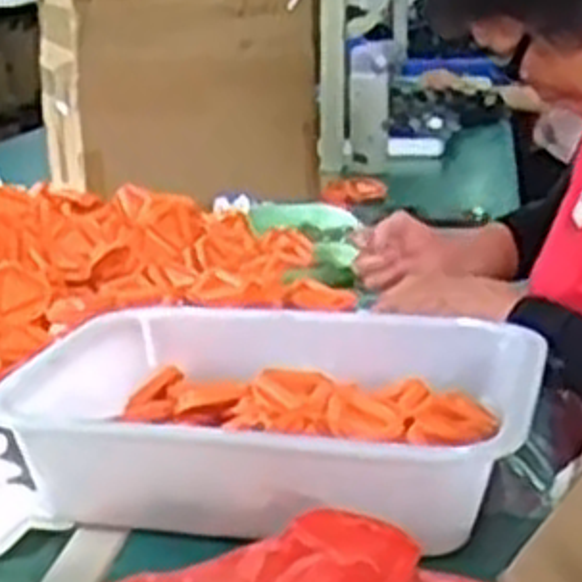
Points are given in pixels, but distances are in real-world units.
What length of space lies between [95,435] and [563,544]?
1.156 ft

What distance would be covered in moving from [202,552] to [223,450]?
98 millimetres

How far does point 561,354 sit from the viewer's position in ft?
3.971

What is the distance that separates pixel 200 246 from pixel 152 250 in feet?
0.235

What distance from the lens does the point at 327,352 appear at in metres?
1.150

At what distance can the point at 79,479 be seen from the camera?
0.933 meters

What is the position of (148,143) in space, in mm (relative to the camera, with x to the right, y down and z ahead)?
(-225, -232, 2128)

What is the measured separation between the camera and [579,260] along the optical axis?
130.2 cm

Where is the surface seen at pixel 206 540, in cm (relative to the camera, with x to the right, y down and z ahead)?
(-6.0, 17.7, 93.1)

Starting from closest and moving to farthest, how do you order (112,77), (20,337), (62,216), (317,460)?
(317,460) < (20,337) < (62,216) < (112,77)

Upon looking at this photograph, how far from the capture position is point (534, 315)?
4.079 feet

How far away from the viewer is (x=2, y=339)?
4.133 ft

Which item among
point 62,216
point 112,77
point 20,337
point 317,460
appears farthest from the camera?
point 112,77

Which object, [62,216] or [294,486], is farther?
[62,216]

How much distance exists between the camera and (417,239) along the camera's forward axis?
4.728 ft

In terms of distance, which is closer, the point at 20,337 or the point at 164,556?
the point at 164,556

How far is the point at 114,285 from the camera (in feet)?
4.569

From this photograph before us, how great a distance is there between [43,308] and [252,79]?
942 millimetres

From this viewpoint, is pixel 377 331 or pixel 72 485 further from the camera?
pixel 377 331

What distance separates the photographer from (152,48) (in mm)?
2077

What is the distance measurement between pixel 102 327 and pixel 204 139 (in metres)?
1.035

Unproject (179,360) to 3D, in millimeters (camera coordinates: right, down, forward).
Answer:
(-98, 61, 1163)

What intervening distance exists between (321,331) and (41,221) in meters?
0.502
